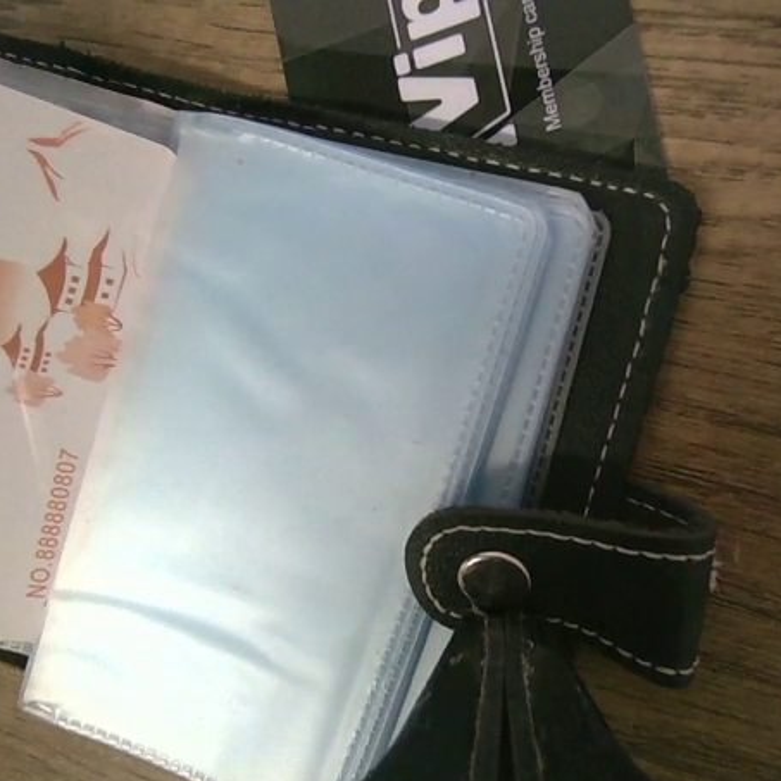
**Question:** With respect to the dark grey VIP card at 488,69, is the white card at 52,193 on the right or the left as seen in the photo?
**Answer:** left

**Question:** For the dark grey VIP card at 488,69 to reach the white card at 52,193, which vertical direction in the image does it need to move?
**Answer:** down

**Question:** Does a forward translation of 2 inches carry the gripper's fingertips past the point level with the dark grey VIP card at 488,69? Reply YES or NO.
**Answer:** YES

